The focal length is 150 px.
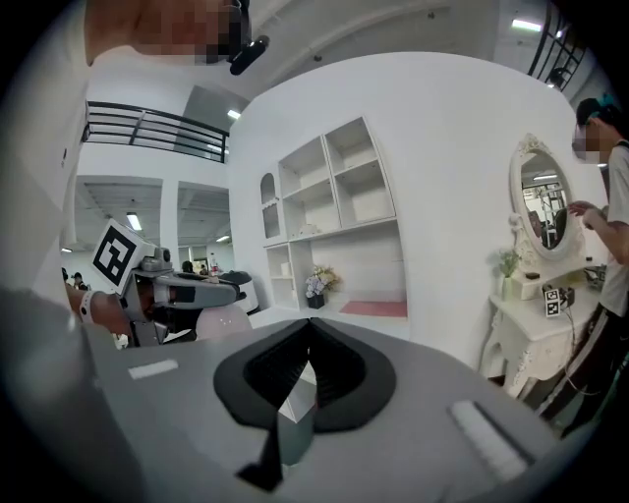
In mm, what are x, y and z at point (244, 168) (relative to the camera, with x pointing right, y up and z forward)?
(-912, 1050, 1718)

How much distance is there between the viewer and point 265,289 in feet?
5.130

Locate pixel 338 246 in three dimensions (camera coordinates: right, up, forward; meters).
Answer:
(0.179, 0.017, 1.070)

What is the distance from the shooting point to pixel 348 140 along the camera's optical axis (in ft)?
2.856

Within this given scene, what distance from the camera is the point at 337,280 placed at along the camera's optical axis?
105.0 cm

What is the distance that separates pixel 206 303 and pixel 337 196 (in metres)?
0.775

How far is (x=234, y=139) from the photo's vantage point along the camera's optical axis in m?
1.918

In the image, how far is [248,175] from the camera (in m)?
1.664

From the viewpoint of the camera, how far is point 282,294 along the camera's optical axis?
118.3 centimetres

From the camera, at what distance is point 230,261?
488.0 cm

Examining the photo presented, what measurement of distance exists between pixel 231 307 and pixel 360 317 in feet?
2.489

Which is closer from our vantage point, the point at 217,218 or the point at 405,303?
the point at 405,303

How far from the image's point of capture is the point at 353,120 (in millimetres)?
684

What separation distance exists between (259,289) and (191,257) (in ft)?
17.368

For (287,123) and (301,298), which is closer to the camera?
(301,298)

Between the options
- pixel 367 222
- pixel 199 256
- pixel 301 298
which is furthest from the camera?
pixel 199 256

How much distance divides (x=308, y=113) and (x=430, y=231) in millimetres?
1416

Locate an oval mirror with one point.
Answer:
(540, 201)
